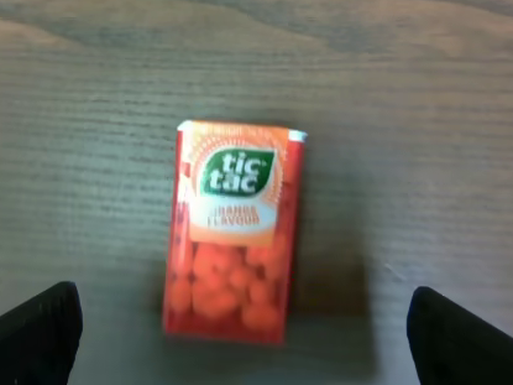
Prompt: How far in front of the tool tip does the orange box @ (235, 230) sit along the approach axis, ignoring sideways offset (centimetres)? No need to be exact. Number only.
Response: 2

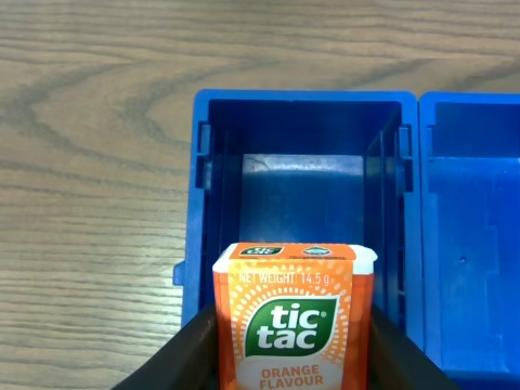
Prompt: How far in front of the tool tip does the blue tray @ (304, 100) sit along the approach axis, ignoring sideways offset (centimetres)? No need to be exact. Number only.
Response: 9

